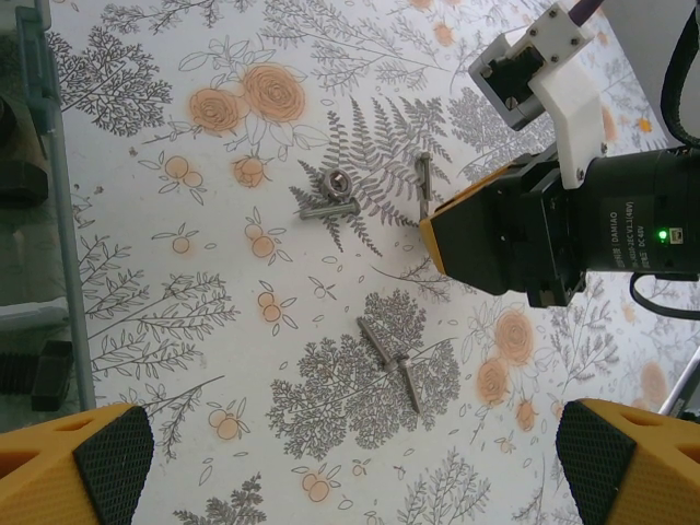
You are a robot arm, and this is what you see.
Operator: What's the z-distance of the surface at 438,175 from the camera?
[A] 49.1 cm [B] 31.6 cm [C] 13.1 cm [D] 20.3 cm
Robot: [B]
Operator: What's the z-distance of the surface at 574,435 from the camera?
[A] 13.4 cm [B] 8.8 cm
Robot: [B]
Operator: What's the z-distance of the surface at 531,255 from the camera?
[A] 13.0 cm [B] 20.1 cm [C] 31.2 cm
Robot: [B]
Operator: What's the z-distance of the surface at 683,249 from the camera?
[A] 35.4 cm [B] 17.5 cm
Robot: [B]
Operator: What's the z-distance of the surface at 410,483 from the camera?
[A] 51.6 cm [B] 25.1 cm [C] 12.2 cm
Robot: [B]
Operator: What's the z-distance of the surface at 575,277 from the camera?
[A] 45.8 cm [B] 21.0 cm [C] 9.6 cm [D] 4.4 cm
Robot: [B]
